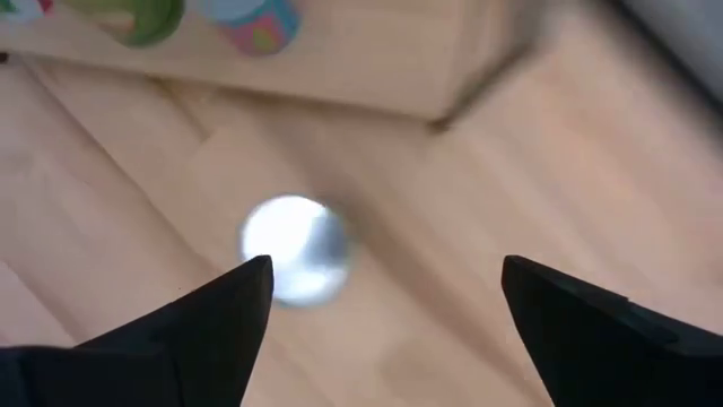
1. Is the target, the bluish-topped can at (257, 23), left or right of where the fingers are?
left
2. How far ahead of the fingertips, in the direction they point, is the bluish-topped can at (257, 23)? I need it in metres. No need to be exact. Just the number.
0.16
